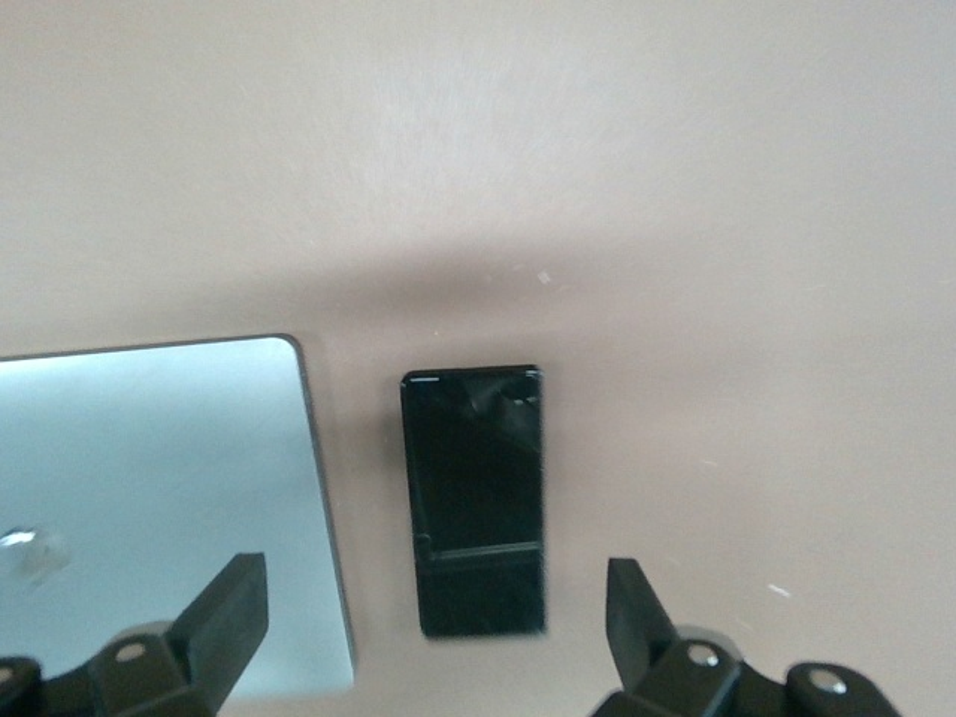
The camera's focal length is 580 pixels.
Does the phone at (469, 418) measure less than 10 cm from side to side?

Yes.

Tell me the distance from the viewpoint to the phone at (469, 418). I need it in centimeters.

29.3 cm.

